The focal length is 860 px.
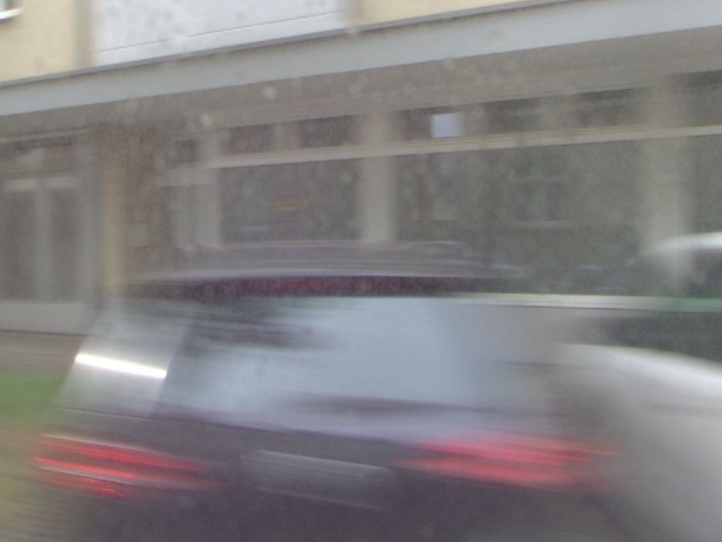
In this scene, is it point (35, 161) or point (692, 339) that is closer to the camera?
point (692, 339)

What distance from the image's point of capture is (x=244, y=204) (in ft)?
36.0

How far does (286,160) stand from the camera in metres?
10.6

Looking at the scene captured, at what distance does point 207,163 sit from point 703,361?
844cm

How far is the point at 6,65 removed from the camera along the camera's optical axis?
12644 millimetres

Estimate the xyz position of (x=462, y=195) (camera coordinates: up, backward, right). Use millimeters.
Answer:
(811, -9659, 1102)

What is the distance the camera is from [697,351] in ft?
12.3

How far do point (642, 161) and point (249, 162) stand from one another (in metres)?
4.68

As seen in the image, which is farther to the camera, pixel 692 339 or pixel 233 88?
pixel 233 88

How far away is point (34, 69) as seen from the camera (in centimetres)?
1240

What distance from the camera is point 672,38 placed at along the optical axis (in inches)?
298

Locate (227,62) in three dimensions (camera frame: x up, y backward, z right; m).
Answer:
(2.19, -9.20, -1.47)

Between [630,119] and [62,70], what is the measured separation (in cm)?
791

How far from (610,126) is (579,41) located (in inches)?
62.5

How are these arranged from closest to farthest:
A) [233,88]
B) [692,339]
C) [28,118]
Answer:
1. [692,339]
2. [233,88]
3. [28,118]

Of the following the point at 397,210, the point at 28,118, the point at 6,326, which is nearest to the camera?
the point at 397,210

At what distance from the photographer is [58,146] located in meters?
14.2

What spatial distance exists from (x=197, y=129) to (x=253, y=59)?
138 inches

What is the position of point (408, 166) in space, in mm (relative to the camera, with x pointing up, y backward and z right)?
(1160, -9887, 521)

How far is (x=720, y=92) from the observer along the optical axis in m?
8.48

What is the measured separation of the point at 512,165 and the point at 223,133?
3.86m

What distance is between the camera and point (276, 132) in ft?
40.2

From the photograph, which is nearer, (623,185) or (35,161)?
(623,185)
